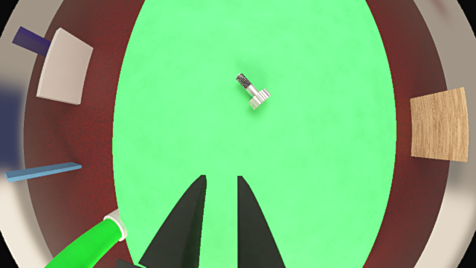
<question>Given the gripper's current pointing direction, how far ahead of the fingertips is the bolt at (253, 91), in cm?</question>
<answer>22.8 cm</answer>
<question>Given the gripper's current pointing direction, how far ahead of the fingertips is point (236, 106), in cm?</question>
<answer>24.4 cm</answer>
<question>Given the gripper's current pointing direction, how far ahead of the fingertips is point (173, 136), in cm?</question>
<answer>20.8 cm</answer>
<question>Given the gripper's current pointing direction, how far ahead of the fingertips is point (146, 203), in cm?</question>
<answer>11.3 cm</answer>
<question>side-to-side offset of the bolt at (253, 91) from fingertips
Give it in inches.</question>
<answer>right 1.7 in</answer>
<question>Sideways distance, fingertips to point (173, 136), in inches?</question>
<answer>left 5.2 in</answer>
